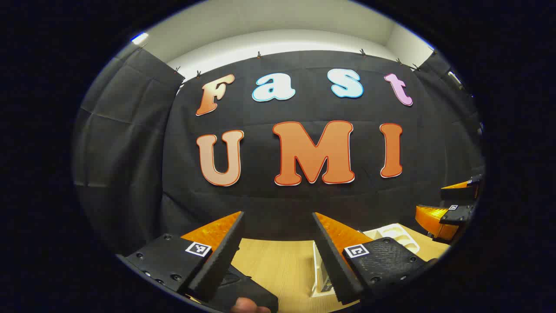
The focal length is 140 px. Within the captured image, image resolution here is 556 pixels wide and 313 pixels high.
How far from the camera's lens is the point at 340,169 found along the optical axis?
0.61 meters

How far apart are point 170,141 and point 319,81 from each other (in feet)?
3.63

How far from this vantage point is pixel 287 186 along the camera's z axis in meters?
0.66

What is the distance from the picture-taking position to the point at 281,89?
0.69 meters

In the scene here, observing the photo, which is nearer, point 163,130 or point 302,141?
point 302,141

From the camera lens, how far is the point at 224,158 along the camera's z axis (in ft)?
2.41

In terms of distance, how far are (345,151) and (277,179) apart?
36.1cm

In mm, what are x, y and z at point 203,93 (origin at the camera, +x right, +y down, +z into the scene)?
(-520, -542, 802)

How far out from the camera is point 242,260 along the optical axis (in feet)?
1.63

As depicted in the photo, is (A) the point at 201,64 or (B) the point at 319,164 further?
(A) the point at 201,64

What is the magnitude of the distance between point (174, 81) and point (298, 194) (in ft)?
4.85

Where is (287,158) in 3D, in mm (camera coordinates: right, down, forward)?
(56, -5, 656)

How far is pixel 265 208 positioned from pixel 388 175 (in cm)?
67.0

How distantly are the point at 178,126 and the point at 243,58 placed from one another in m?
0.78

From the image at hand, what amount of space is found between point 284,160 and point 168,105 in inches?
44.73

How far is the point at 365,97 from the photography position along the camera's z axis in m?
0.54

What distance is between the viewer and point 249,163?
699 millimetres

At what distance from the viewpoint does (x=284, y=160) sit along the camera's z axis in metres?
0.66

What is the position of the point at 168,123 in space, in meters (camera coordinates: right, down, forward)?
(-0.862, -0.329, 0.832)

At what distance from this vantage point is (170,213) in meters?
0.76
